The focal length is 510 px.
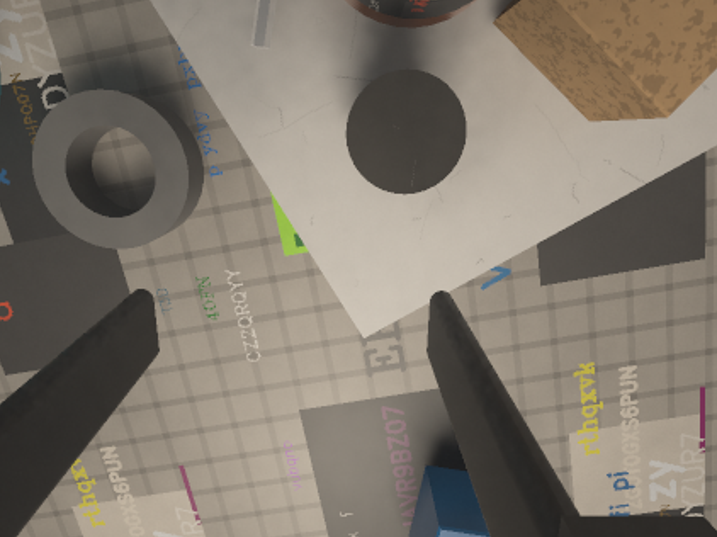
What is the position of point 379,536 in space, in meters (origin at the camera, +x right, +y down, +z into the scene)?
(0.010, 0.127, 0.241)

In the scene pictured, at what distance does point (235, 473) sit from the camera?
0.23m

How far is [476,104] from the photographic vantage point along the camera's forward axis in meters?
0.19

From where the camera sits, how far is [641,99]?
0.15m

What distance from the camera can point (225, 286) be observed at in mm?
209

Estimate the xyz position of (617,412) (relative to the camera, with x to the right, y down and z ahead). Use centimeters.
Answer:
(11.3, 6.3, 22.5)

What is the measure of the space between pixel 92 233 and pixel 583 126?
184 millimetres

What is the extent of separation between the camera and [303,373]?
219 mm

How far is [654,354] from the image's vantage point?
0.22 meters

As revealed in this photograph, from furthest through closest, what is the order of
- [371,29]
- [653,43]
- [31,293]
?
[31,293], [371,29], [653,43]

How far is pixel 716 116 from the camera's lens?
0.627 feet

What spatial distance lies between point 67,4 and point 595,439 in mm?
274

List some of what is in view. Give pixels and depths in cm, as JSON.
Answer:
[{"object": "cylinder", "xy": [406, 131], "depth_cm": 13.9}]

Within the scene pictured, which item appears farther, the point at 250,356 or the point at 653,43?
the point at 250,356

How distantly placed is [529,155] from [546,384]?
9.8 cm

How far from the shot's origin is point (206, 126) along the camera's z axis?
193 mm

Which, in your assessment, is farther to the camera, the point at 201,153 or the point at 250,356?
the point at 250,356

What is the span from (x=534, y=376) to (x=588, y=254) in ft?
0.18
